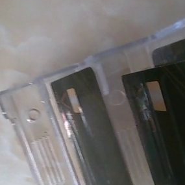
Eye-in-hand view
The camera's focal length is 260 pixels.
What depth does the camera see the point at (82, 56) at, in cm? Approx. 16.0cm
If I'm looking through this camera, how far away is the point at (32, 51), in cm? Approx. 15.9cm
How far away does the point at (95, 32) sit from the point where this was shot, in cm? Approx. 15.9cm
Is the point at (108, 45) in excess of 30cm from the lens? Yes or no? No
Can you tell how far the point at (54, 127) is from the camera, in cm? Approx. 16.2cm
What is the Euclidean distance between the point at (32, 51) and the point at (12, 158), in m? Approx. 0.068m
